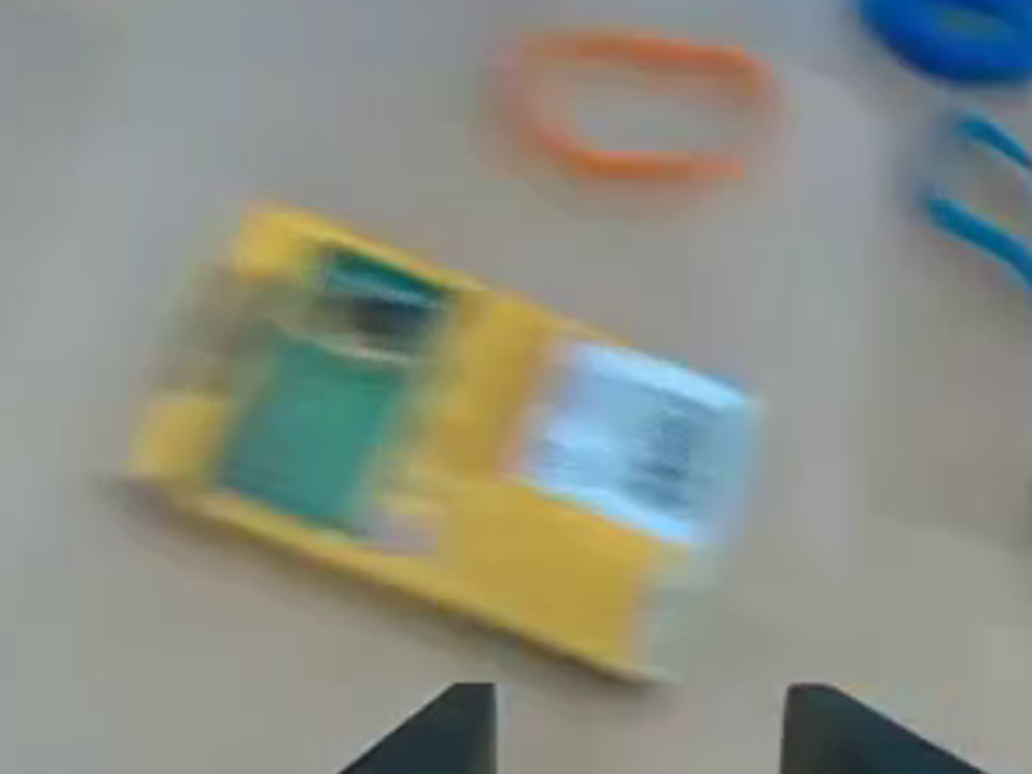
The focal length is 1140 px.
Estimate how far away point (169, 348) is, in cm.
23.3
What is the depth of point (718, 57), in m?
0.30
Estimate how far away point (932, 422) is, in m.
0.27
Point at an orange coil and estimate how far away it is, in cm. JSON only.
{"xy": [718, 68], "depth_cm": 29.9}
